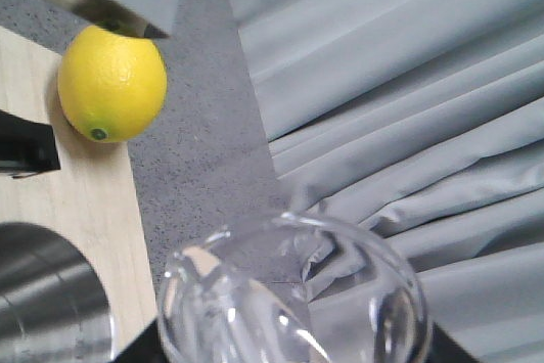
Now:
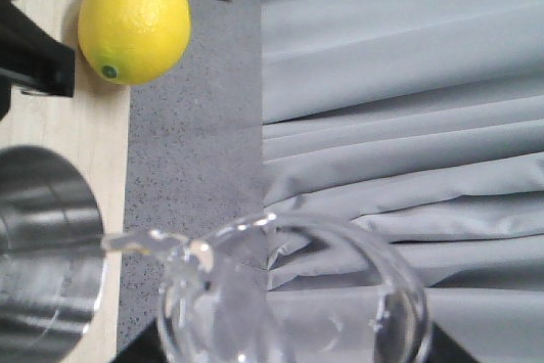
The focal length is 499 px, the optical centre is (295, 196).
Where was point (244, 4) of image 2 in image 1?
[221, 33]
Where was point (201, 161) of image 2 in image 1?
[216, 193]
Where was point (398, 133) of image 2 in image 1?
[401, 115]
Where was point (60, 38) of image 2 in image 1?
[45, 116]
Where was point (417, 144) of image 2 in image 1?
[422, 120]
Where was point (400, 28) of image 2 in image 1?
[376, 12]
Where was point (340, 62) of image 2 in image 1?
[326, 62]
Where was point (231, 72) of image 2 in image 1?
[224, 100]
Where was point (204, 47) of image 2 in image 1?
[190, 85]
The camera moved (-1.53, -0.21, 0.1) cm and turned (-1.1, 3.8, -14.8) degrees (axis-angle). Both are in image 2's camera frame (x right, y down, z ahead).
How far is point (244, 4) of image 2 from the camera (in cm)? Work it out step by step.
Match in image 1: (221, 33)
Lens distortion: small
Without the rotation = (221, 33) rotated by (1.1, -3.8, 14.8) degrees = (233, 3)
Disparity in x = 233 - 244 = -11 px
Pixels from centre = 233 - 295 = -62 px
Depth = (focal length × move right - pixels from centre × move ahead) / disparity = (499 × (-1.53) - (-62) × 0.1) / (-11) = (-763.47 - (-6.2)) / (-11) = -757.27 / (-11) = 68.8 cm
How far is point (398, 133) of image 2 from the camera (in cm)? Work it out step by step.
Match in image 1: (401, 115)
Lens distortion: small
Without the rotation = (401, 115) rotated by (1.1, -3.8, 14.8) degrees = (386, 132)
Disparity in x = 386 - 398 = -12 px
Pixels from centre = 386 - 295 = 91 px
Depth = (focal length × move right - pixels from centre × move ahead) / disparity = (499 × (-1.53) - 91 × 0.1) / (-12) = (-763.47 - 9.1) / (-12) = -772.57 / (-12) = 64.4 cm
